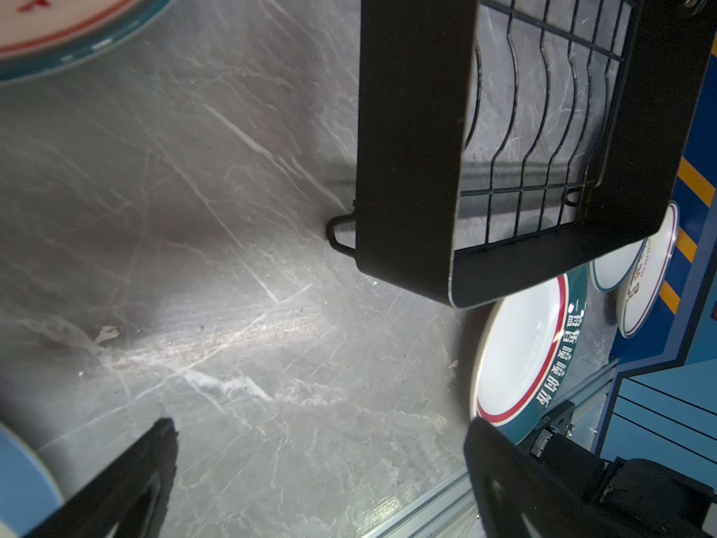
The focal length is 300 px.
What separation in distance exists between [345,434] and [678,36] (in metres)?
0.36

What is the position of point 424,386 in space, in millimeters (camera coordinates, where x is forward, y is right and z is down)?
(251, 50, 88)

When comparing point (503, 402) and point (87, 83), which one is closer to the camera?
point (87, 83)

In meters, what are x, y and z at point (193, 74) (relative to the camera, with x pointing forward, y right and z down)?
(0.106, -0.062, -0.069)

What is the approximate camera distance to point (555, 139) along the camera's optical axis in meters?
0.28

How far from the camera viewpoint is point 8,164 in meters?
0.08

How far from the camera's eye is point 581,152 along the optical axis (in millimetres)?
319

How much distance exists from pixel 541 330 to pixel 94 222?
15.65 inches

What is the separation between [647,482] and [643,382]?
13.25 inches

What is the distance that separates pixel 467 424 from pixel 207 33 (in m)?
0.35

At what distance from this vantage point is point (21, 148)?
0.08 meters

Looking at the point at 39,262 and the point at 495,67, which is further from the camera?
the point at 495,67

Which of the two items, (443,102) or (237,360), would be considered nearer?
(443,102)

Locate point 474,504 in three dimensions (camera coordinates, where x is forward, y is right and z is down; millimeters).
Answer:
(374, 132, 256)

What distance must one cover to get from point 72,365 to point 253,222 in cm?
8.6

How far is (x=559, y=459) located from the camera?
0.41 metres

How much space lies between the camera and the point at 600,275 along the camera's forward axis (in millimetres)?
381

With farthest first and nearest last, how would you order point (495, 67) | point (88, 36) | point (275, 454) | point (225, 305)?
point (495, 67) → point (275, 454) → point (225, 305) → point (88, 36)

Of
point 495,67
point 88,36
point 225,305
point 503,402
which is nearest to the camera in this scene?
point 88,36

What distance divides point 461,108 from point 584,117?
11.49 inches

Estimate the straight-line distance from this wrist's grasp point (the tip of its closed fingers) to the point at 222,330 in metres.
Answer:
0.07

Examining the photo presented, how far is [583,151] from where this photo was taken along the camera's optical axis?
32.2 cm

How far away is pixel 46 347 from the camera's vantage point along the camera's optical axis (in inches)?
3.77

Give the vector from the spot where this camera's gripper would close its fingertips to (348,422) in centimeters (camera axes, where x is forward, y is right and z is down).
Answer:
(11.1, 0.4, 4.7)

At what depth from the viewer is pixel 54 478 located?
106 mm

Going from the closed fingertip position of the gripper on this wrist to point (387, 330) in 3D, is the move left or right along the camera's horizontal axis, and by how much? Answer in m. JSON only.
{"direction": "right", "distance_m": 0.030}

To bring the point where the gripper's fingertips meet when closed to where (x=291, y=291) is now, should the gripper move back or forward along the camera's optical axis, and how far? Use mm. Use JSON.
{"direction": "forward", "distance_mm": 59}
